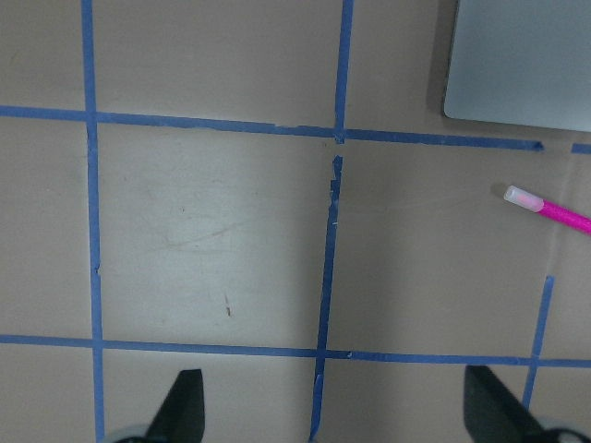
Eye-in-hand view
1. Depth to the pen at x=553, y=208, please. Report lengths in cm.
I'd estimate 43.8 centimetres.
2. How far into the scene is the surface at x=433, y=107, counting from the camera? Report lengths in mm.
Approximately 422 millimetres.
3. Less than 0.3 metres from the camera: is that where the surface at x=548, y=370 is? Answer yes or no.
No
